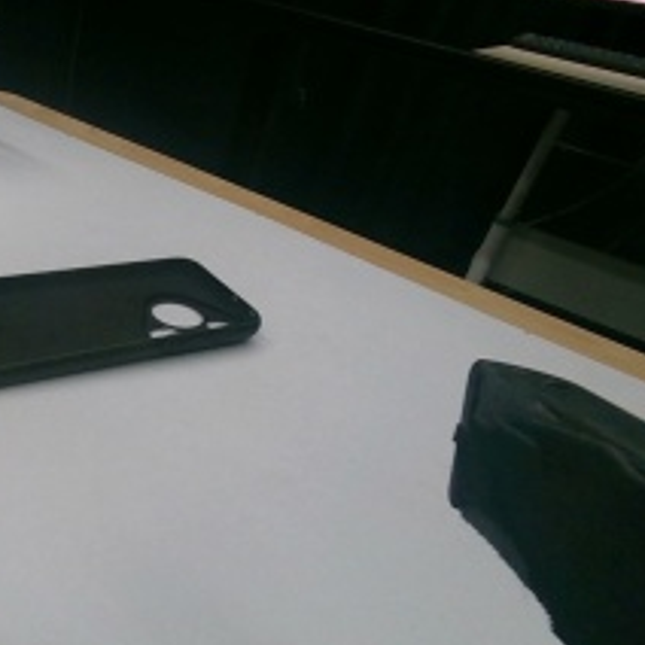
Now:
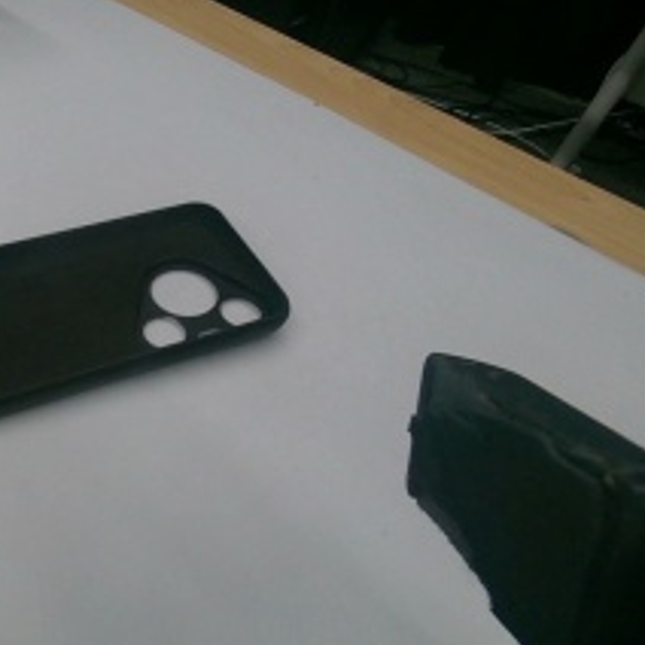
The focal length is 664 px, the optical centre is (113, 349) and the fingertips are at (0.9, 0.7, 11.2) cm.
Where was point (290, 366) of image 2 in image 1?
[263, 364]
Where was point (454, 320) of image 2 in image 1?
[384, 344]
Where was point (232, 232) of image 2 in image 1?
[211, 276]
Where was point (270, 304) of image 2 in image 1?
[244, 319]
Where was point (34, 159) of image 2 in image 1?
[49, 229]
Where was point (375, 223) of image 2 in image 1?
[315, 283]
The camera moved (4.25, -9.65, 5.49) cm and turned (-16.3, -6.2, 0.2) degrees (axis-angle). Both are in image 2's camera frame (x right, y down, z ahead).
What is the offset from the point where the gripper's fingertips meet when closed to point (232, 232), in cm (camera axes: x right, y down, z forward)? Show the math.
In image 1: (211, 276)
Lens distortion: small
Without the rotation = (211, 276) rotated by (16.3, 6.2, -0.2) degrees = (296, 68)
Parallax in y = 68 - 232 = -164 px
Pixels from centre = 68 - 349 = -281 px
Depth = (focal length * move down - pixels from centre * move ahead) / parallax = (664 * (-9.65) - (-281) * 5.49) / (-164) = (-6407.6 - (-1542.69)) / (-164) = -4864.91 / (-164) = 29.7 cm
Right of the camera = (x - centre x) * depth / focal length = (232 - 113) * 29.7 / 664 = 5.3 cm
Down from the camera = (y - centre y) * depth / focal length = (232 - 349) * 29.7 / 664 = -5.2 cm
From the fingertips = (right, down, depth) - fingertips = (5.3, -5.2, 29.7) - (0.9, 0.7, 11.2) = (4.4, -5.9, 18.5) cm
Between the fingers? no
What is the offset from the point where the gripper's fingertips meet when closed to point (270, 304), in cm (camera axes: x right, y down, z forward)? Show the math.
In image 1: (244, 319)
Lens distortion: small
Without the rotation = (244, 319) rotated by (16.3, 6.2, -0.2) degrees = (330, 117)
Parallax in y = 117 - 304 = -187 px
Pixels from centre = 117 - 349 = -232 px
Depth = (focal length * move down - pixels from centre * move ahead) / parallax = (664 * (-9.65) - (-232) * 5.49) / (-187) = (-6407.6 - (-1273.68)) / (-187) = -5133.92 / (-187) = 27.5 cm
Right of the camera = (x - centre x) * depth / focal length = (270 - 113) * 27.5 / 664 = 6.5 cm
Down from the camera = (y - centre y) * depth / focal length = (304 - 349) * 27.5 / 664 = -1.9 cm
From the fingertips = (right, down, depth) - fingertips = (6.5, -1.9, 27.5) - (0.9, 0.7, 11.2) = (5.6, -2.6, 16.3) cm
Between the fingers? no
